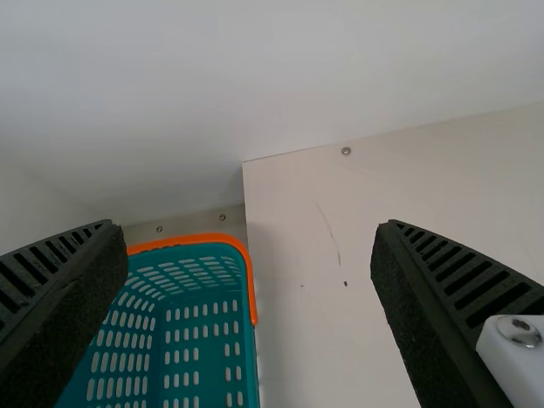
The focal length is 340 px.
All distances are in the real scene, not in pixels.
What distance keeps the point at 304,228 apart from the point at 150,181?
29.4 cm

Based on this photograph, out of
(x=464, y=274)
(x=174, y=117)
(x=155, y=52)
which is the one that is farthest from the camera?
(x=174, y=117)

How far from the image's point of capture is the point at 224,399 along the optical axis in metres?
0.566

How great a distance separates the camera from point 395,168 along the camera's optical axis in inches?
20.72

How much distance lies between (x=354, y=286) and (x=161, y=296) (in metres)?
0.368

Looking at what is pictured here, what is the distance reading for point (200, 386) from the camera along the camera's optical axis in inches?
22.97

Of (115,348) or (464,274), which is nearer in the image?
(464,274)

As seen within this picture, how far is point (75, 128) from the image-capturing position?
0.481m

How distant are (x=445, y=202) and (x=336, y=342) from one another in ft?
0.820

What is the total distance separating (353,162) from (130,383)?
0.493 metres

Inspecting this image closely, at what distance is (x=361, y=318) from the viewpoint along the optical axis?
44.1 cm

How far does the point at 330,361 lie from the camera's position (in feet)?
1.399

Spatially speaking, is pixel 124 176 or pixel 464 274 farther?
pixel 124 176

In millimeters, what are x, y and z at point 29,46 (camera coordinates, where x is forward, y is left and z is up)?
(373, 269, 174)

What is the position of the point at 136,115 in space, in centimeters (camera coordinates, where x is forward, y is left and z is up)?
(47.1, 18.8, 12.3)

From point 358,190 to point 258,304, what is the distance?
0.225 meters

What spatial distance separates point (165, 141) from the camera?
52.2 centimetres

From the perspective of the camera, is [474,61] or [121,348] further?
[121,348]

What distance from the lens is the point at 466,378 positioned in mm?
61

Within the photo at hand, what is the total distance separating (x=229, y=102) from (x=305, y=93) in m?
0.104

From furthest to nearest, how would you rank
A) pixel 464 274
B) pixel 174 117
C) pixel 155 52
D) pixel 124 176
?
1. pixel 124 176
2. pixel 174 117
3. pixel 155 52
4. pixel 464 274

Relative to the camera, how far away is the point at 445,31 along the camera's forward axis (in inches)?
15.40

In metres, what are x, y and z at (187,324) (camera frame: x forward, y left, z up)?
(0.639, 0.159, -0.226)
